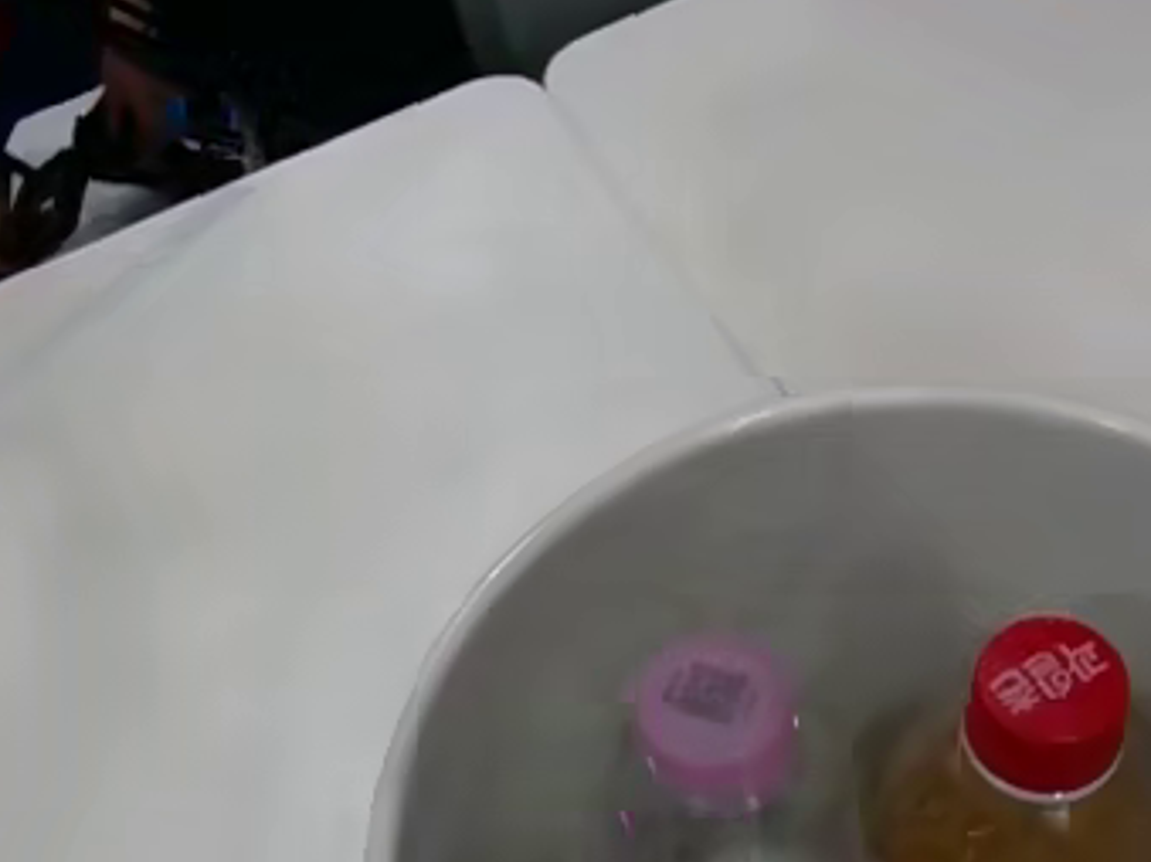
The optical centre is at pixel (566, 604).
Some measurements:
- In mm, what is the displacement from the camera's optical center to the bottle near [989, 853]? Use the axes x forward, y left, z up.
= (295, -93, -55)
